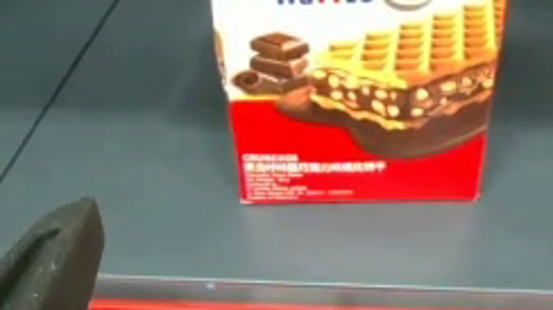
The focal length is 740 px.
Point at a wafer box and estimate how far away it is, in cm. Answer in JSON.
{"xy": [361, 26], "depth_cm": 24.1}
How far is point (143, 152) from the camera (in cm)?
31.5
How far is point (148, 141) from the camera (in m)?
0.321
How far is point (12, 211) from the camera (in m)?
0.284
